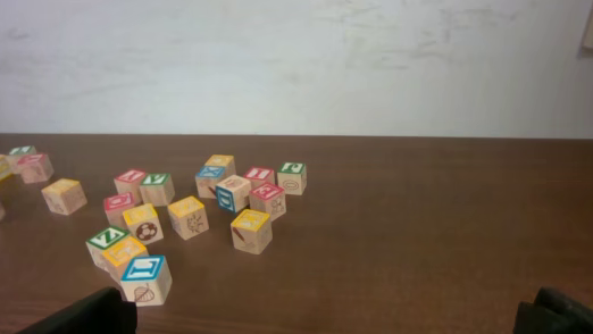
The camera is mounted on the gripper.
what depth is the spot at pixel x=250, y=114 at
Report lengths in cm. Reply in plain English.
It's 63.3 centimetres away.
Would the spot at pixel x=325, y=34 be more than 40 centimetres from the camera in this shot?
yes
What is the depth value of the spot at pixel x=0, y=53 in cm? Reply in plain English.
It's 63.6 centimetres away.
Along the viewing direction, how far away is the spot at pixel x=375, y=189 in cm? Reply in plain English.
Looks like 47.0 centimetres.
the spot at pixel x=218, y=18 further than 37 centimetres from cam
yes
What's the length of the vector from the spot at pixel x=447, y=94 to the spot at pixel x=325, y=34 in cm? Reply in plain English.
Somewhere around 21.2 centimetres.
